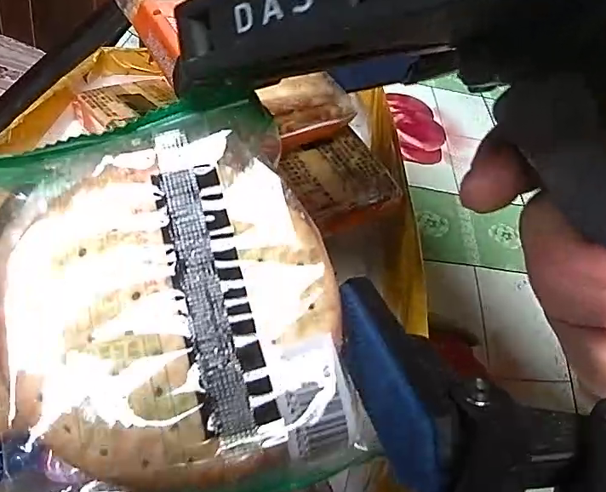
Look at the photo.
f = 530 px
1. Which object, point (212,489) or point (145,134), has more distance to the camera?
point (145,134)
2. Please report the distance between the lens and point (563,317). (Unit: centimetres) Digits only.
11.4
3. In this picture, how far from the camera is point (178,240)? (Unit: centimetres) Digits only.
11.0
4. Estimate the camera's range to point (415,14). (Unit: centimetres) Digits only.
7.9
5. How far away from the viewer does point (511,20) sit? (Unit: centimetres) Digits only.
8.4
